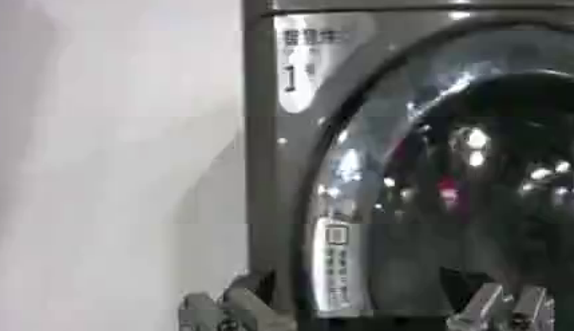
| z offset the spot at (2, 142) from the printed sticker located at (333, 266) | 91 centimeters |
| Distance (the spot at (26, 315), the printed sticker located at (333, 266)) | 121 centimeters |
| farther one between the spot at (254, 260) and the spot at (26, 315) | the spot at (26, 315) |
